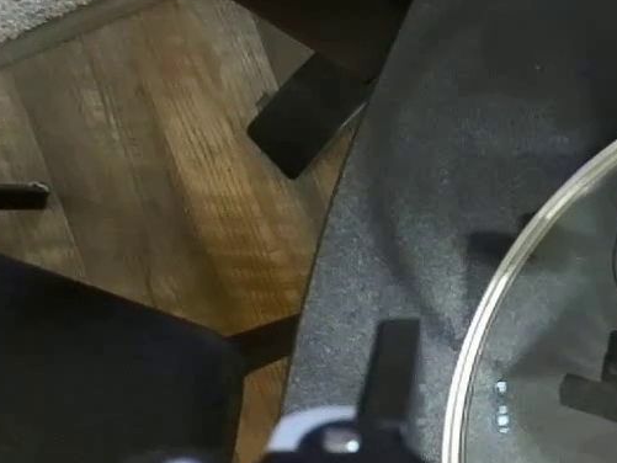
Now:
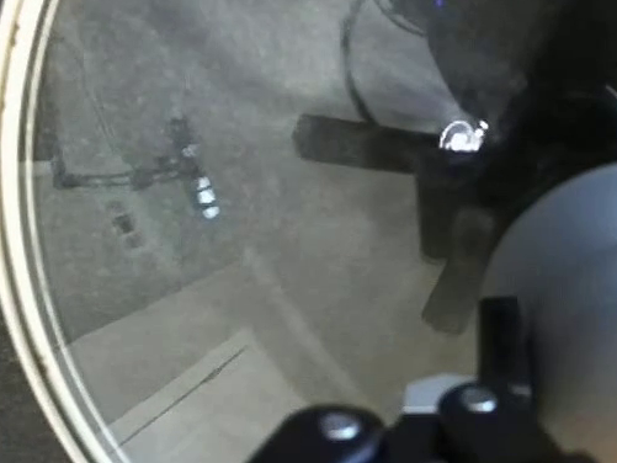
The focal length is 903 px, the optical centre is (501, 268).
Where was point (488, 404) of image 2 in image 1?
on the gripper
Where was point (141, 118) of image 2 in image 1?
[548, 329]
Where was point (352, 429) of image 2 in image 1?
on the gripper
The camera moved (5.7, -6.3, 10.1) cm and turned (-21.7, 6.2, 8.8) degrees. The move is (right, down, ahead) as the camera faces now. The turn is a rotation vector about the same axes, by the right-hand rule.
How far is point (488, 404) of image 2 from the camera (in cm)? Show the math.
In image 1: it moves with the camera, so can't triangulate
Depth by eye ≈ 12.3 cm
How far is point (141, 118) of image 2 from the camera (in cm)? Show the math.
In image 1: (548, 329)
Lens distortion: small
Without the rotation = (548, 329) rotated by (21.7, -6.2, -8.8) degrees = (431, -22)
Disparity in x = 431 − 141 = 290 px
Pixels from centre = 431 − 501 = -70 px
Depth = (focal length × move right − pixels from centre × move ahead) / disparity = (903 × 5.7 − (-70) × 10.1) / 290 = (5147.1 − (-707)) / 290 = 5854.1 / 290 = 20.2 cm
